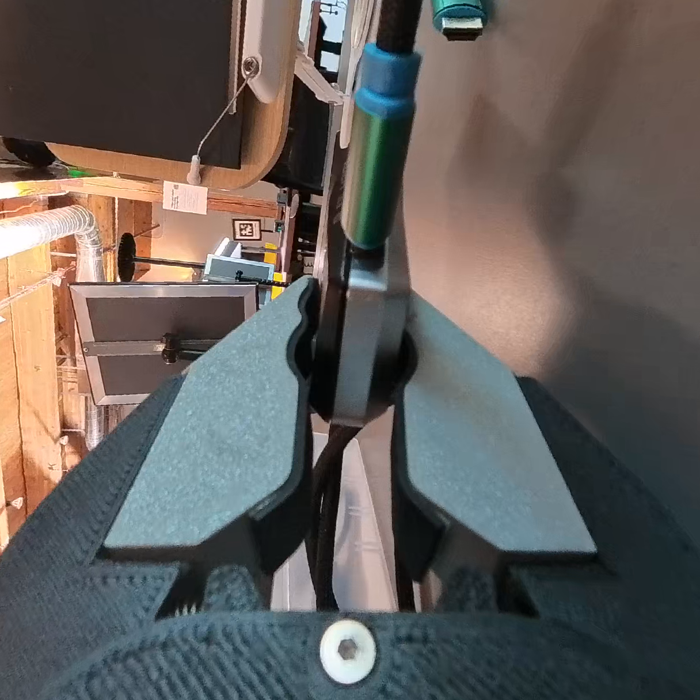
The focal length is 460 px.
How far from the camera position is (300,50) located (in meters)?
0.313

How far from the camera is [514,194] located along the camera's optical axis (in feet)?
0.464

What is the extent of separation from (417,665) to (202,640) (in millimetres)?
23

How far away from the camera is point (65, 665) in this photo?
5.4 centimetres

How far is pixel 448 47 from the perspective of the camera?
8.10 inches

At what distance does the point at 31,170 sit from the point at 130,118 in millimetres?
4656

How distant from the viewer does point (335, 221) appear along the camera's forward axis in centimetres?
10.7

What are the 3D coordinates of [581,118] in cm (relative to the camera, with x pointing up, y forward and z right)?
(5.9, 11.2, 5.8)

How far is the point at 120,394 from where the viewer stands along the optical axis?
880 millimetres

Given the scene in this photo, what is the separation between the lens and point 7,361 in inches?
198.33

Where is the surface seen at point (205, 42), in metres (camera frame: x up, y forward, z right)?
(0.206, 0.298, -0.096)

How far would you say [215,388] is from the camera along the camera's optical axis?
0.302ft

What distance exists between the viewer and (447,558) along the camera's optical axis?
0.233ft

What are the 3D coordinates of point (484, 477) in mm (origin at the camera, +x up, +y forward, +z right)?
(-20, 75, 22)

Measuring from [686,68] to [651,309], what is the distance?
46mm

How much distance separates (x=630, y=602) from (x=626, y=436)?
4.2 cm
